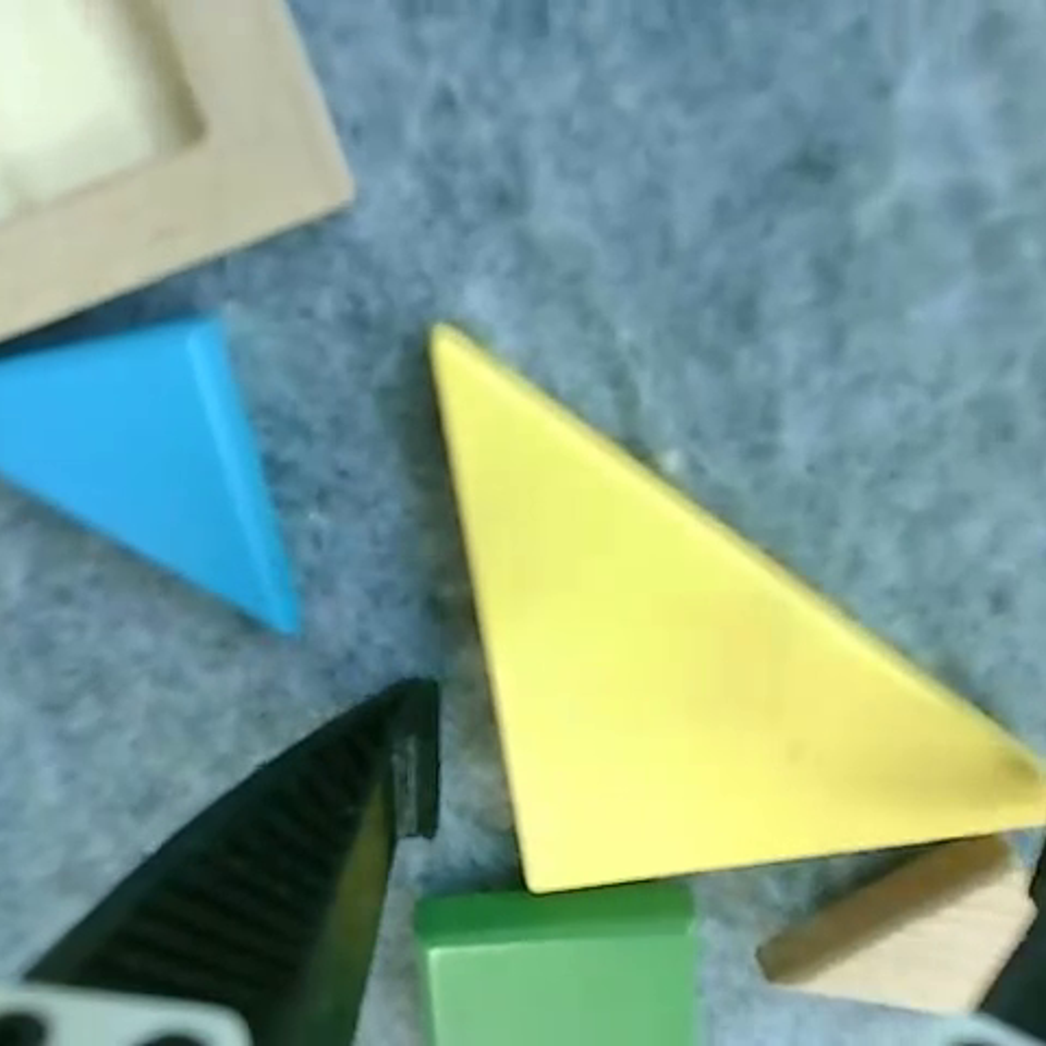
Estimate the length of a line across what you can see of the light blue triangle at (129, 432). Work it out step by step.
Actual size ~ 2.4 cm
Edges: (80, 523), (192, 319)
Size in pixels = sqrt((192 - 80)**2 + (523 - 319)**2) = 233 px
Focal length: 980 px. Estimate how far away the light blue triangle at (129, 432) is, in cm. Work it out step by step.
Depth = focal length * actual size / size in pixels = 980 * 2.4 / 233 = 10.1 cm
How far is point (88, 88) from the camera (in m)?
0.09
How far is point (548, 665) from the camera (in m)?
0.11
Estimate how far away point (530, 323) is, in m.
0.10
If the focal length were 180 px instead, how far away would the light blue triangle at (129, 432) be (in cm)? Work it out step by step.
Depth = focal length * actual size / size in pixels = 180 * 2.4 / 233 = 1.9 cm
